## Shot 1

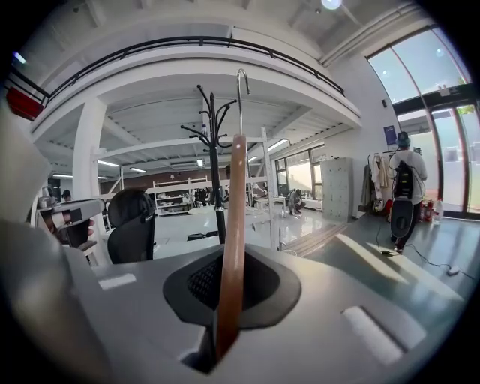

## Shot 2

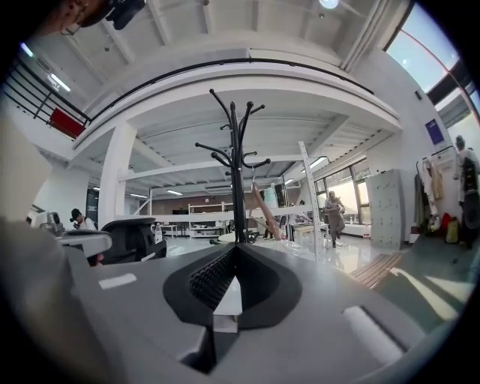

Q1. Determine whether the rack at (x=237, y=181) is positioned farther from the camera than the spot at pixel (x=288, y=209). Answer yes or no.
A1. no

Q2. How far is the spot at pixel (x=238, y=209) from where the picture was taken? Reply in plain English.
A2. From where the picture was taken, the spot at pixel (x=238, y=209) is about 0.43 meters away.

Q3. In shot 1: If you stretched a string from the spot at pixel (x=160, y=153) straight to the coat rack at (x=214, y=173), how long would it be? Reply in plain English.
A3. Measured in 3D, the distance from the spot at pixel (x=160, y=153) to the coat rack at (x=214, y=173) is 0.98 meters.

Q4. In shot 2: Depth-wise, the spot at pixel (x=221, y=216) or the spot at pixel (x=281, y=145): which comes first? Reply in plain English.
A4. Out of the spot at pixel (x=221, y=216) and the spot at pixel (x=281, y=145), closest to the camera is the spot at pixel (x=221, y=216).

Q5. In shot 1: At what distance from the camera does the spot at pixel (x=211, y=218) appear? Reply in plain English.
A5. The estimated depth of the spot at pixel (x=211, y=218) from the camera is 1.34 meters.

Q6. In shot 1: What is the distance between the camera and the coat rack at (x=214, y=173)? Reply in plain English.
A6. From the lens, the coat rack at (x=214, y=173) is about 0.64 meters away.

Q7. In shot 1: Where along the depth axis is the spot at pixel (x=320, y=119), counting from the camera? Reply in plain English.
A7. From the look of it, the spot at pixel (x=320, y=119) is 2.34 meters from the camera.

